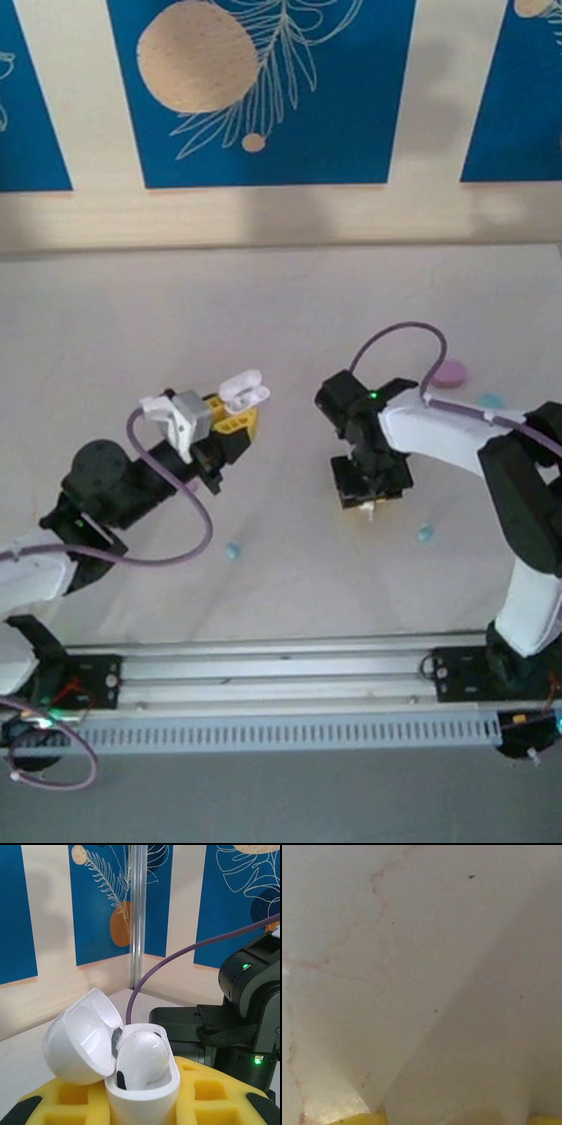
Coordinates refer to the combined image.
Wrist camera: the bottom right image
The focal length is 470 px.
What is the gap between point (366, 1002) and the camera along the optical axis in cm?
7.9

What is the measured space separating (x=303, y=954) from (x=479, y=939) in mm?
28

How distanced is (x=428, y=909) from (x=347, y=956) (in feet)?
0.05

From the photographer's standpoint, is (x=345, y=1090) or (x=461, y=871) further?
(x=345, y=1090)

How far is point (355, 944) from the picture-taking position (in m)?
0.07

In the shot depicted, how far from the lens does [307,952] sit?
75mm

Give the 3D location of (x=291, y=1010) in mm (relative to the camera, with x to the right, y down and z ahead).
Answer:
(-22, 4, 80)

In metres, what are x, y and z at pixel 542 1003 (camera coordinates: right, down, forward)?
(0.020, 0.003, 0.077)

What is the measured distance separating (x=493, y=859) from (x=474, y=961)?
0.02 m

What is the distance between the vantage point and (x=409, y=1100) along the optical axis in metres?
0.09

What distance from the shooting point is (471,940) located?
72 millimetres

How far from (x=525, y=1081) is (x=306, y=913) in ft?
0.16

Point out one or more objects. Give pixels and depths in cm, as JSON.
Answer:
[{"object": "bench", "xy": [429, 864], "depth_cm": 6.7}]

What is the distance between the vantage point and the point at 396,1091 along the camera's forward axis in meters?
0.09

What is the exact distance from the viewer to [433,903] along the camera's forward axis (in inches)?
2.75

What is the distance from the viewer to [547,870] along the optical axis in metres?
0.07
